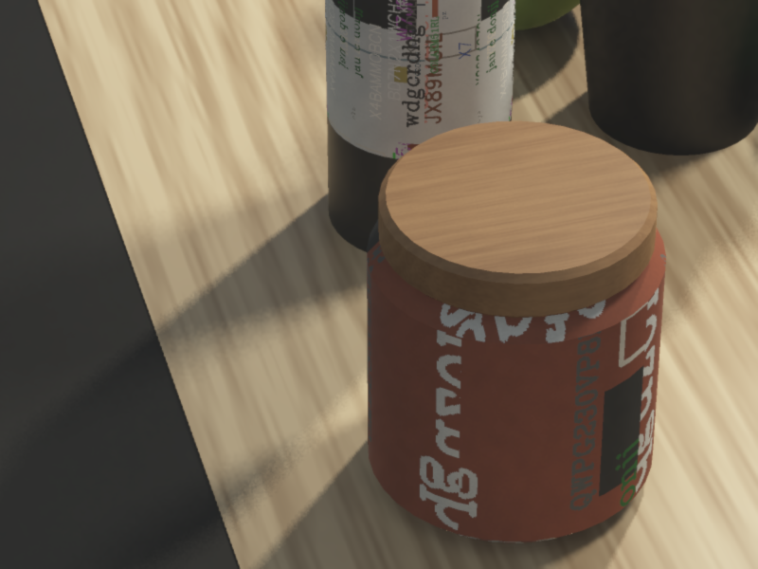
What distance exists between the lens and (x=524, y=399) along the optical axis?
32.44 inches

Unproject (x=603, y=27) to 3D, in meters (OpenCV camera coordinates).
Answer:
(0.075, -0.086, 1.001)

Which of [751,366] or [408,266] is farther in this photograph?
[751,366]

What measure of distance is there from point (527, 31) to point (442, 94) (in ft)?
0.517

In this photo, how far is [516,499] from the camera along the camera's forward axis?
84.5cm

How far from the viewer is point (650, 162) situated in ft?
3.340

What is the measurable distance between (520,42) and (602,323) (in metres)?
0.279

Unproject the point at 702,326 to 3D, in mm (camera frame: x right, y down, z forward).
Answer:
(102, 13, 945)

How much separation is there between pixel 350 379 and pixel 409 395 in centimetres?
8.6

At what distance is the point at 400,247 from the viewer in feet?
2.689

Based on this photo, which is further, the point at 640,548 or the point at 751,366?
the point at 751,366

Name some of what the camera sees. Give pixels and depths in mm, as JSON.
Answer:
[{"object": "jar", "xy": [514, 331], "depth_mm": 813}]

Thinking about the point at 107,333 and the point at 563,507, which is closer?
the point at 563,507

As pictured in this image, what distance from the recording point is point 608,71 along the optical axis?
3.318 feet

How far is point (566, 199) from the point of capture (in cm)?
83.2

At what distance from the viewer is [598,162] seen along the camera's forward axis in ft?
2.777

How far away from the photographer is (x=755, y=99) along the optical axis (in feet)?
3.348

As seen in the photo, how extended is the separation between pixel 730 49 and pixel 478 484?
0.719 ft
